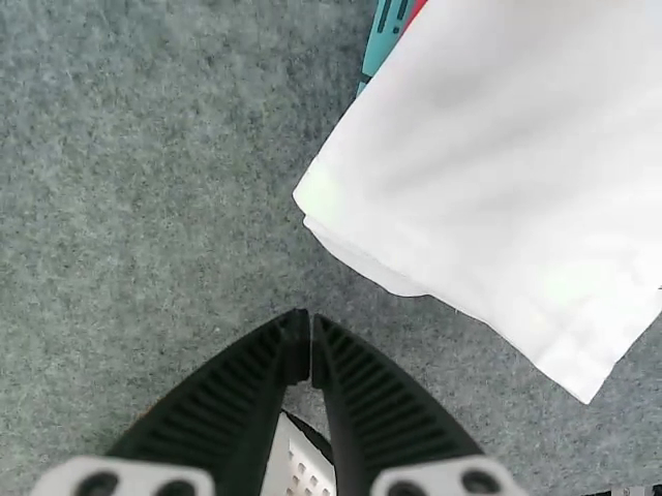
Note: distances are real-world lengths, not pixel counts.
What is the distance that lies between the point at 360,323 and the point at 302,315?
0.12 metres

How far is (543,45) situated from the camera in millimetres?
166

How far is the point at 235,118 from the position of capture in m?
0.22

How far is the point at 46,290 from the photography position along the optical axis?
0.24 metres

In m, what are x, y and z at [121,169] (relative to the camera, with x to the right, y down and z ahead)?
(-0.104, -0.037, 0.222)

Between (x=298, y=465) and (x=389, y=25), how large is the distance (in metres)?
0.22

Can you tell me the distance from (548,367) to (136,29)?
224 millimetres

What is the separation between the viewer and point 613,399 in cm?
26.7

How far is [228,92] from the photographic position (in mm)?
214

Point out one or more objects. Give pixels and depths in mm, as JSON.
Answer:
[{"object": "white shirt", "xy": [497, 176], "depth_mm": 176}, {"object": "teal shirt", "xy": [392, 21], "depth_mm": 182}]

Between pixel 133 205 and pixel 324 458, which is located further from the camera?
pixel 324 458

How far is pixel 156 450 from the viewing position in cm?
8.0

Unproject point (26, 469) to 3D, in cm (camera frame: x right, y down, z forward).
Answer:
(-18.0, 12.6, 26.4)

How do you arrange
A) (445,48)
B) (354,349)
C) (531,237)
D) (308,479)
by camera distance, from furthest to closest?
(308,479)
(531,237)
(445,48)
(354,349)

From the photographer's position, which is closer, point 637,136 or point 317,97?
point 637,136

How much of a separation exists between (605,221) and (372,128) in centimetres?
9.7

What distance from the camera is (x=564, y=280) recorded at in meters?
0.18

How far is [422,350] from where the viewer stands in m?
0.25
